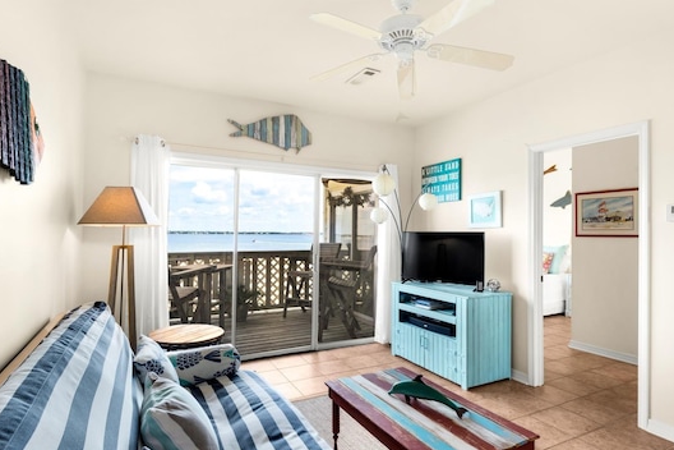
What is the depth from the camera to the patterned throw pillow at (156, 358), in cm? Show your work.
Edge pixels: (141, 336), (178, 383)
Physical size across the line of sight ≈ 27.3 cm
Size in the image = √((178 − 141)² + (383 − 336)²) = 60 px
Focal length ≈ 380 px
Distance from the camera = focal length × physical size / size in the image = 380 × 27.3 / 60 = 172.9 cm
